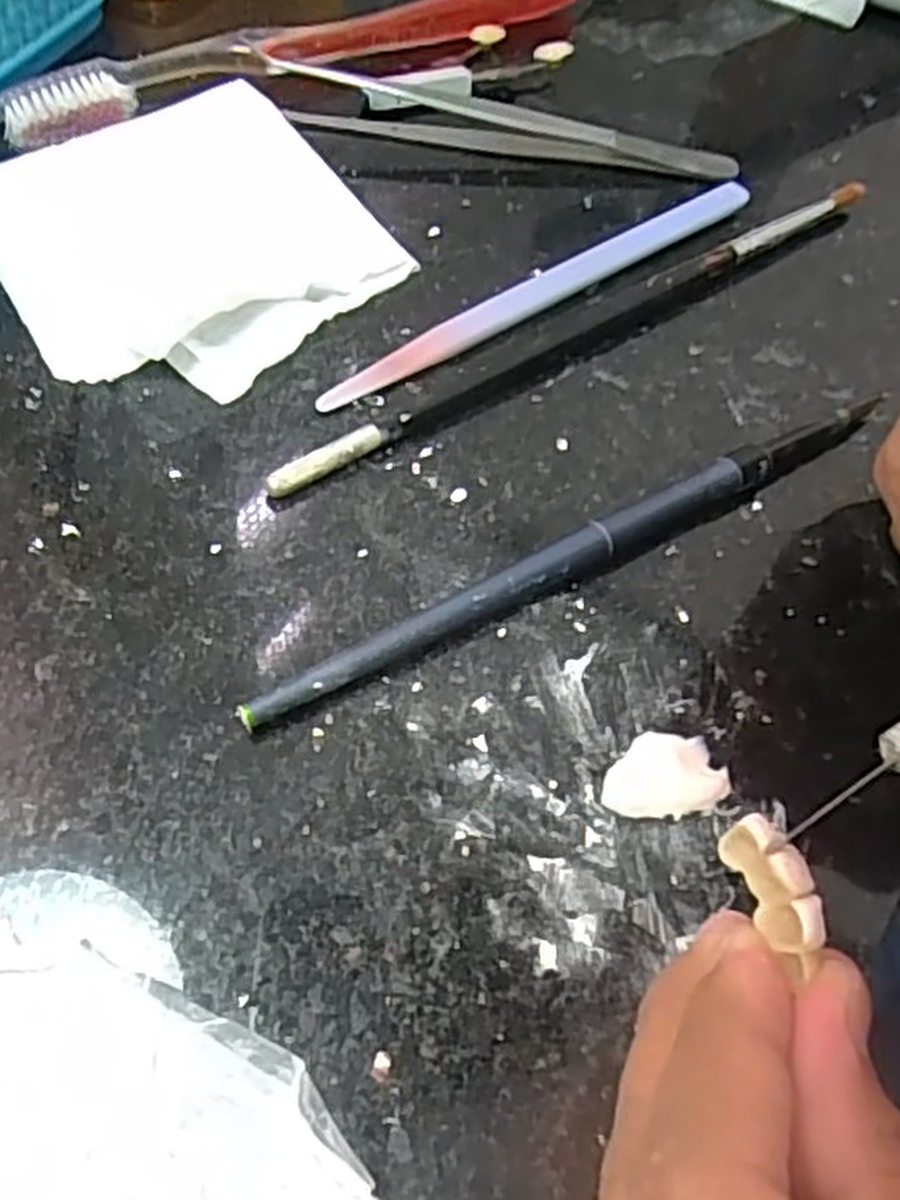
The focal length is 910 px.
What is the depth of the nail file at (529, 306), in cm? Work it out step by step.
Edge pixels: (315, 409), (744, 187)
Real size across the view: about 12.4 cm
Size in the image = sqrt((744 - 315)^2 + (409 - 187)^2) = 483 px
Distance = focal length * real size / size in the image = 910 * 12.4 / 483 = 23.4 cm
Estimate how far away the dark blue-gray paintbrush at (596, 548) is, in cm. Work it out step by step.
Edge pixels: (244, 725), (874, 410)
Real size across the view: about 15.0 cm
Size in the image = sqrt((874 - 244)^2 + (725 - 410)^2) = 704 px
Distance = focal length * real size / size in the image = 910 * 15.0 / 704 = 19.4 cm
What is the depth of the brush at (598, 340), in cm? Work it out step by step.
Edge pixels: (265, 497), (862, 197)
Real size across the view: about 16.6 cm
Size in the image = sqrt((862 - 265)^2 + (497 - 197)^2) = 668 px
Distance = focal length * real size / size in the image = 910 * 16.6 / 668 = 22.6 cm
